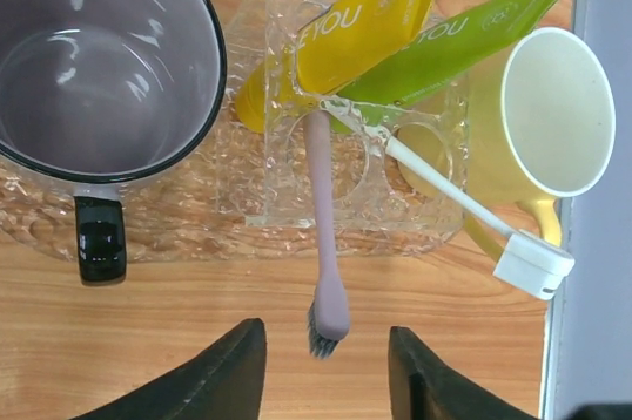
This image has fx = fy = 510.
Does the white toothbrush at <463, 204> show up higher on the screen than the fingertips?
Yes.
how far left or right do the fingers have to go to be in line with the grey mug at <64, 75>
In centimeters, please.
Probably 12.4 centimeters left.
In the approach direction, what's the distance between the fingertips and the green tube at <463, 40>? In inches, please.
4.1 inches from the fingertips.
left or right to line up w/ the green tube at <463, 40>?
Right for the green tube at <463, 40>.
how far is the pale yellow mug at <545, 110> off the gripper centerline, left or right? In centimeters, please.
Maybe 11.7 centimeters right.
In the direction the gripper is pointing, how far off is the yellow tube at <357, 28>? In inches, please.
3.6 inches ahead.
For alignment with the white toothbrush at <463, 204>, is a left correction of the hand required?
No
